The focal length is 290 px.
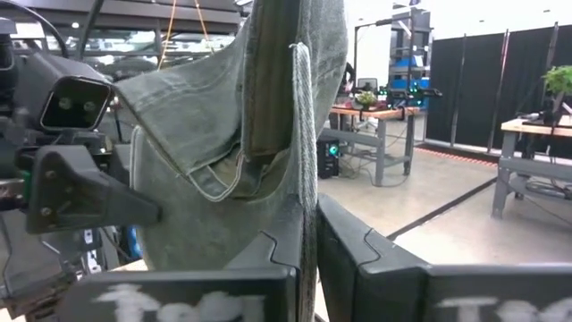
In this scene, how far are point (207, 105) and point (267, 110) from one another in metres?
0.050

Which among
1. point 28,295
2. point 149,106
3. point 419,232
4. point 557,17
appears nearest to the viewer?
point 149,106

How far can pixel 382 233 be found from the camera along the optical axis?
2450mm

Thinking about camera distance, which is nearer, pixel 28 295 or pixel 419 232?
pixel 28 295

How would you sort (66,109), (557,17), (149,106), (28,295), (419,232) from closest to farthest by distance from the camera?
(149,106) → (66,109) → (28,295) → (419,232) → (557,17)

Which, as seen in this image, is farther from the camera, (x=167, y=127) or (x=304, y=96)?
(x=167, y=127)

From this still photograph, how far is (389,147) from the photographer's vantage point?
4061 mm

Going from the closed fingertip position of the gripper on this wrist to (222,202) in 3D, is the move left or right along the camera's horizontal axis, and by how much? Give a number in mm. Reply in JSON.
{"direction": "left", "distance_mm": 45}

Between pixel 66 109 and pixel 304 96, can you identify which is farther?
pixel 66 109

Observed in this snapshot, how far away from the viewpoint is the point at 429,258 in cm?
209.4

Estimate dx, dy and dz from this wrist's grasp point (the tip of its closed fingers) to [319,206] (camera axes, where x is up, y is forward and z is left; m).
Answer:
(0.004, -0.016, -0.001)

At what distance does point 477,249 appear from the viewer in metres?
2.156

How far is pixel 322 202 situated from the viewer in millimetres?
96

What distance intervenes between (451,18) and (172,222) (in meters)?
5.407

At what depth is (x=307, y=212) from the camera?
3.71 inches

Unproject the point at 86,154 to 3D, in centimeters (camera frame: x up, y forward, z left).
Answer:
(0.4, 19.4, 13.4)

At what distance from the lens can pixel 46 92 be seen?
0.663 ft

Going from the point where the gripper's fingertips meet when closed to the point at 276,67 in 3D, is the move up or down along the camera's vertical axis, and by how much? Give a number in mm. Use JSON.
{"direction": "up", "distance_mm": 57}

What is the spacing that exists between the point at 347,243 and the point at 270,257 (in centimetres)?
1.9

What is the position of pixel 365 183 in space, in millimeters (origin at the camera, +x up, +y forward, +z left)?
(-282, 3538, -993)

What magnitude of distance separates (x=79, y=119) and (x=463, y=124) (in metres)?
5.064

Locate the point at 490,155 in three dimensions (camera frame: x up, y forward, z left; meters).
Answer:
(0.077, 4.120, -2.945)

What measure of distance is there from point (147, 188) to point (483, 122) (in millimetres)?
4969

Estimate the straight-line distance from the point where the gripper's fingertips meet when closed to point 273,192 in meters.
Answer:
0.037

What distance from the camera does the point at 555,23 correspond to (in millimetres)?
3517

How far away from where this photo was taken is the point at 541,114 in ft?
7.711

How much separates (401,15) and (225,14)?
2704 millimetres
